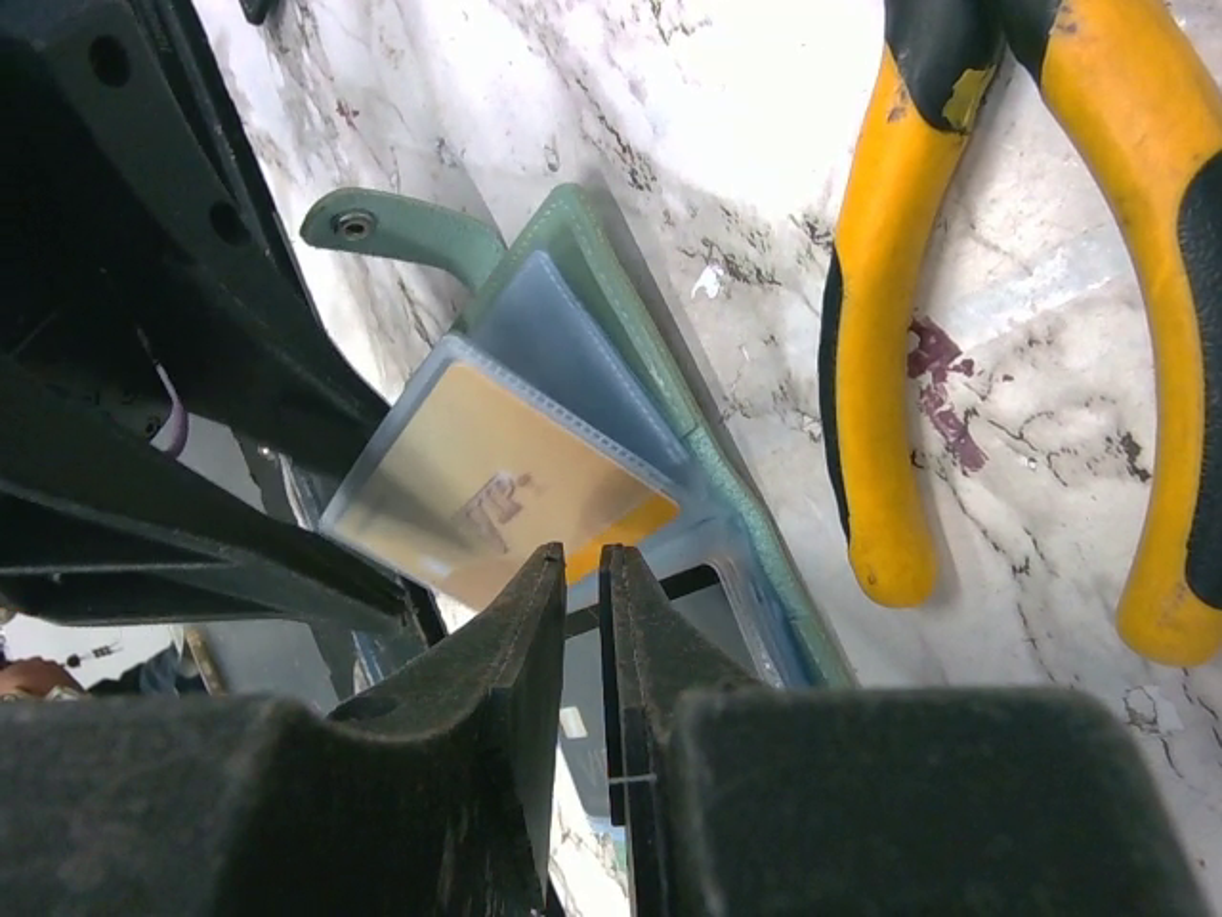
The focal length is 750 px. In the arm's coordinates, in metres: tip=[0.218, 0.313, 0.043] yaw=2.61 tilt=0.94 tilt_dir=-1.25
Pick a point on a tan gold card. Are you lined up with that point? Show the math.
Tan gold card: at (482, 482)
Spot straight below the gripper: (686, 521)
Offset right in the image ≈ -0.019 m
Offset up in the image ≈ 0.015 m
Image right, in the arm's axes = (cos(yaw), sin(yaw)) = (cos(2.61), sin(2.61)) = (-0.862, 0.507)
Image up, in the arm's axes = (-sin(yaw), cos(yaw)) = (-0.507, -0.862)
Move = offset right × image right + offset up × image up = -0.019 × (-0.862, 0.507) + 0.015 × (-0.507, -0.862) = (0.009, -0.023) m
Target = tip + move = (0.218, 0.313) + (0.009, -0.023) = (0.227, 0.290) m
Distance to move = √(0.009² + (-0.023)²) = 0.025 m
Lined up (within 0.02 m)? 0.025 ≥ 0.02, so no
